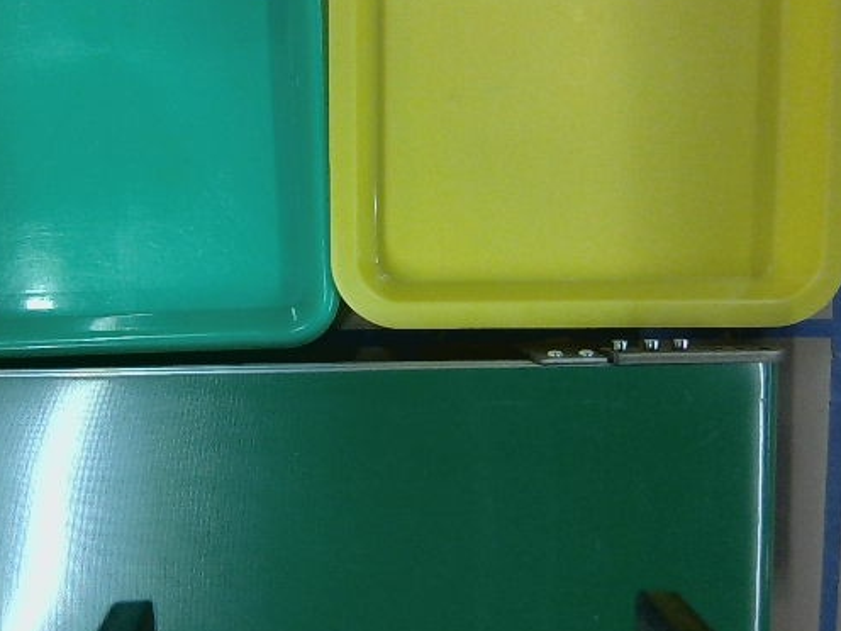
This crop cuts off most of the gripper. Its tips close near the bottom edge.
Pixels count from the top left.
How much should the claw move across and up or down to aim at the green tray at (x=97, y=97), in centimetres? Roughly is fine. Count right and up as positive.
-14, 16
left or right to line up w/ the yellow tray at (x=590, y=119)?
right
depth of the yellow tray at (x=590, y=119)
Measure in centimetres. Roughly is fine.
43
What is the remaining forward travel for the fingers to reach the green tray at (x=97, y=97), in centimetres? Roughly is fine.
30
